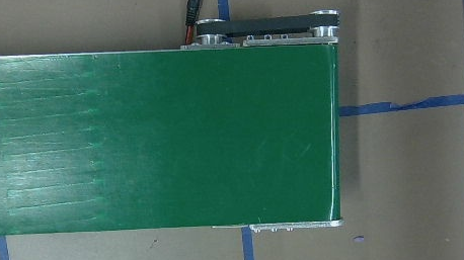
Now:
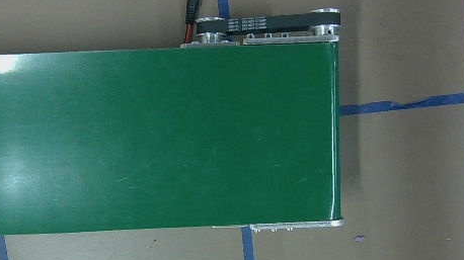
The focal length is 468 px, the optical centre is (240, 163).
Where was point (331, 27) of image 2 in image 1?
[331, 29]
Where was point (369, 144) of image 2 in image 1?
[368, 145]
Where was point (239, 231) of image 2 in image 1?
[239, 231]
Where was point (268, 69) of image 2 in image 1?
[268, 70]
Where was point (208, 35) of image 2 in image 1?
[208, 37]
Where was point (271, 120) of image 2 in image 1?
[270, 121]
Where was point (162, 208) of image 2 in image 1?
[163, 209]
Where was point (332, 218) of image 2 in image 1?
[332, 218]
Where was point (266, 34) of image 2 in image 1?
[266, 36]
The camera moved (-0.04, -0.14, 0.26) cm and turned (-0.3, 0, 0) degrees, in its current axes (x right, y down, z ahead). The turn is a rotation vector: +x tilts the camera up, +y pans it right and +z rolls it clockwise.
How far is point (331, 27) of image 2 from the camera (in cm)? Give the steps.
In image 1: (331, 29)
Lens distortion: small
With the camera's turn undone = (331, 29) rotated by (0.3, 0, 0) degrees = (331, 26)
Shift in y = 26 - 27 = -1 px, too small to triangulate
Depth by eye ~ 38.8 cm
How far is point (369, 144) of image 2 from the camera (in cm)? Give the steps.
In image 1: (368, 145)
Lens distortion: small
With the camera's turn undone = (368, 145) rotated by (0.3, 0, 0) degrees = (368, 143)
Shift in x = 368 - 369 = -1 px, too small to triangulate
Depth by eye ~ 46.8 cm
